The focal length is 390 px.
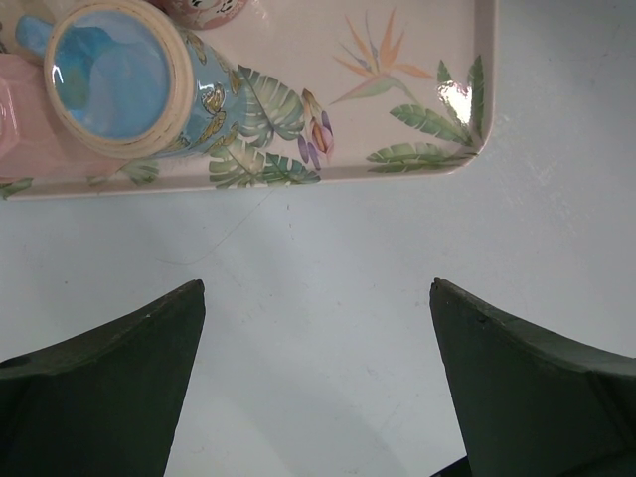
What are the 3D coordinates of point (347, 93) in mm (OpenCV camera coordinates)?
(20, -116, 305)

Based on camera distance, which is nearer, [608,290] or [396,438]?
[608,290]

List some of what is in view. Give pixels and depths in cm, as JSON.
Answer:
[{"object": "blue mug", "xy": [119, 80], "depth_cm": 20.2}]

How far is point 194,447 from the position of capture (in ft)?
1.281

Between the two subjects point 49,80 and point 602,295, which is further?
point 602,295

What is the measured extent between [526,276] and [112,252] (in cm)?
36.6

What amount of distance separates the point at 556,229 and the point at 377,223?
148 millimetres

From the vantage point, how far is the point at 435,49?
0.295 meters

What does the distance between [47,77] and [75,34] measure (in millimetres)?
28

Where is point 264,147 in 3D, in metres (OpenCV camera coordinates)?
(-0.047, -0.077, 0.318)

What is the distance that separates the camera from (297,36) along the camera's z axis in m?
0.298

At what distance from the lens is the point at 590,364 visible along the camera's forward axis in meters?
0.068

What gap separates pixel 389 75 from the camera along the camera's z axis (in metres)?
0.301

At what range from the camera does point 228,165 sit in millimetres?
323

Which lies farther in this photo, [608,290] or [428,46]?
[608,290]

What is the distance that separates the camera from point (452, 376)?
0.125 meters

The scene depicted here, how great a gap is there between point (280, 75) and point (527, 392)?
0.288 m

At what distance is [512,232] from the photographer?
0.323m
